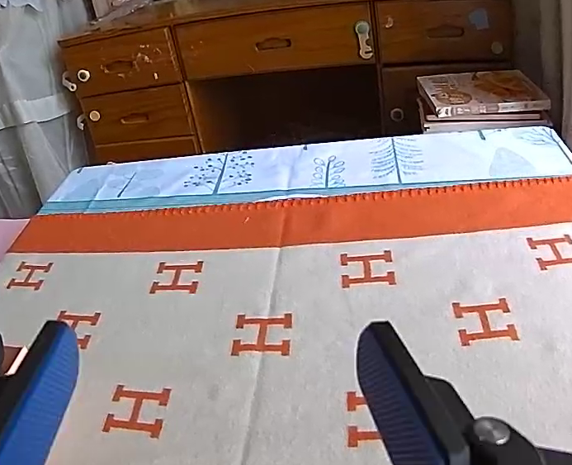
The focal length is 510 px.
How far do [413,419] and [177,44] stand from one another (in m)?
1.246

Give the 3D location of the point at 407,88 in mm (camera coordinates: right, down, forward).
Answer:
(298, -339, 1161)

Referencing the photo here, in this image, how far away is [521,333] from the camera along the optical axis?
348 millimetres

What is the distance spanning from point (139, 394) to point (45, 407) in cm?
28.2

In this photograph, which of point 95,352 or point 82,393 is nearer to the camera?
point 82,393

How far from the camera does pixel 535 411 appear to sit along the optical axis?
294 mm

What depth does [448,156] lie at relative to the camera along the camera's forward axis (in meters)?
0.562

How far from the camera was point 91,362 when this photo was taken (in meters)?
0.386

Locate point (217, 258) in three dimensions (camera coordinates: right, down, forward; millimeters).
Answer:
(-64, 25, 475)

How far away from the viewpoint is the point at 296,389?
0.345 m

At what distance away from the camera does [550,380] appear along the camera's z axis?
1.019 feet

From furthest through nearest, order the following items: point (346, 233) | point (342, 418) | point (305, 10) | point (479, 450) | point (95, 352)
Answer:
point (305, 10) > point (346, 233) > point (95, 352) > point (342, 418) > point (479, 450)

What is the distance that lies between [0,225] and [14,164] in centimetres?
65.5

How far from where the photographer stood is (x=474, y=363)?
0.337 meters

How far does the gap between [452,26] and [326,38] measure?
0.998ft

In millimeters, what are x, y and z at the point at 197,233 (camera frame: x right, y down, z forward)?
(-90, 1, 514)

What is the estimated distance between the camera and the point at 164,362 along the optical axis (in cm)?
38.0

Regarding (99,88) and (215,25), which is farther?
(99,88)

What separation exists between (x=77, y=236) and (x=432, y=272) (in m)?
0.382

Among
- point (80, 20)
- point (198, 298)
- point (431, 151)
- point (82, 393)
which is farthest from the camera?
point (80, 20)

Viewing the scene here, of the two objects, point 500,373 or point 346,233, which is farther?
point 346,233

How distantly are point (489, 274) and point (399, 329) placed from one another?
9.8 cm

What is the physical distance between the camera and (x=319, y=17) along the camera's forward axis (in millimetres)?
1102
